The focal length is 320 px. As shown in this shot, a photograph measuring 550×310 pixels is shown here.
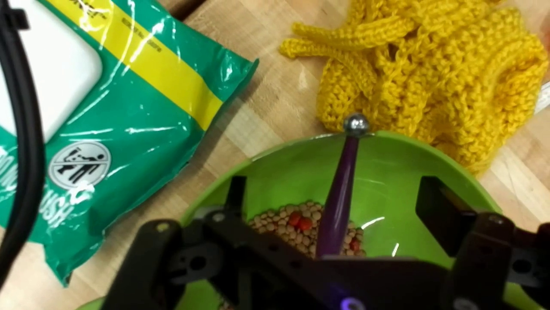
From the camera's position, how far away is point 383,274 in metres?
0.090

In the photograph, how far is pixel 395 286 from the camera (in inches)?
3.37

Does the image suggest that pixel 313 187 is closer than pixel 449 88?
No

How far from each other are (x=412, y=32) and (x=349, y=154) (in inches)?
3.44

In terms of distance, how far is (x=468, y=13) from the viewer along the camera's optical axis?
0.176 metres

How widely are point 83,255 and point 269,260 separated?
0.140m

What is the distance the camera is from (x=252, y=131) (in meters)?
0.230

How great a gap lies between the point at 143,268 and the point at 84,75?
0.126m

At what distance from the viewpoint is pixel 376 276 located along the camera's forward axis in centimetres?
8.9

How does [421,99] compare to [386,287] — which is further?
[421,99]

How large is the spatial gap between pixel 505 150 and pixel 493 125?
0.104 meters

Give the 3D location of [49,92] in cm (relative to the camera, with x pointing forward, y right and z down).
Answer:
(16.5, -11.8, -3.3)

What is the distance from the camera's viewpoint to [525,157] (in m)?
0.270

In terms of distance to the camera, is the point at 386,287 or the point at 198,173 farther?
the point at 198,173

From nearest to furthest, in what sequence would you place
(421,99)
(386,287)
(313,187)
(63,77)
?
(386,287)
(63,77)
(421,99)
(313,187)

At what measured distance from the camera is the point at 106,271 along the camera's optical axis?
0.208 meters

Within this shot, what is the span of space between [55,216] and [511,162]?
0.331 metres

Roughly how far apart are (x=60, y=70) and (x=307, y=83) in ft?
0.512

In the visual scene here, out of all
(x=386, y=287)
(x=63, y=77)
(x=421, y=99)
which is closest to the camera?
(x=386, y=287)

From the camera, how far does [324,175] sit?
8.17 inches

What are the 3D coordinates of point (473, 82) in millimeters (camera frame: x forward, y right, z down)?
(172, 107, -40)

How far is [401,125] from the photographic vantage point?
0.622 feet

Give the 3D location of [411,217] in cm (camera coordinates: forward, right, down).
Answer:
(21.3, 9.1, 4.2)
